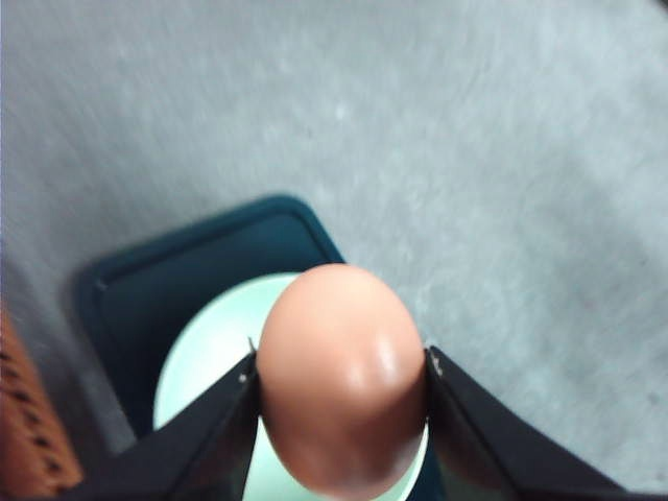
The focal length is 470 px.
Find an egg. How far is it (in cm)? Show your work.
Location: (341, 354)
Endpoints: (260, 382), (425, 382)
Size in pixels = 425 − 260 = 165 px
Real size ≈ 3.9 cm
Depth = focal length × real size / size in pixels = 470 × 3.9 / 165 = 11.1 cm
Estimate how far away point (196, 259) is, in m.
0.31
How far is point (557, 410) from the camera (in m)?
0.35
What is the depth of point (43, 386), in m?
0.26
